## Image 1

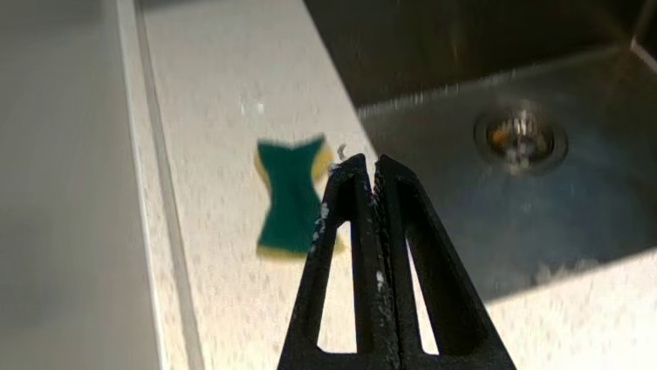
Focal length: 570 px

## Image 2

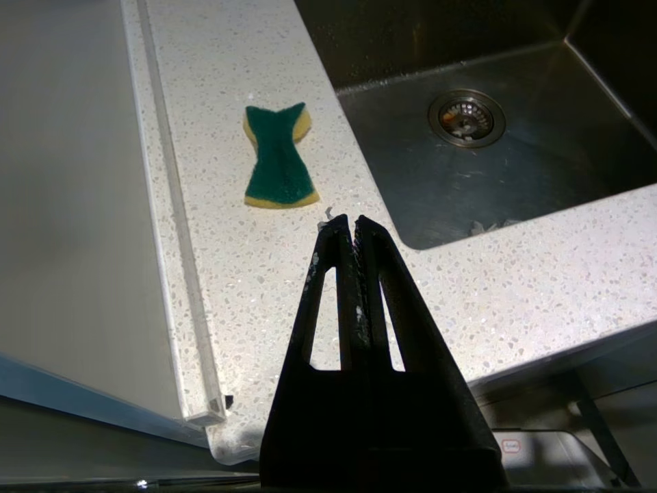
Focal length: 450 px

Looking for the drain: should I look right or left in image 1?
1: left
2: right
2: right
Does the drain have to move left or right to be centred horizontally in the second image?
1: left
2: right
1: left
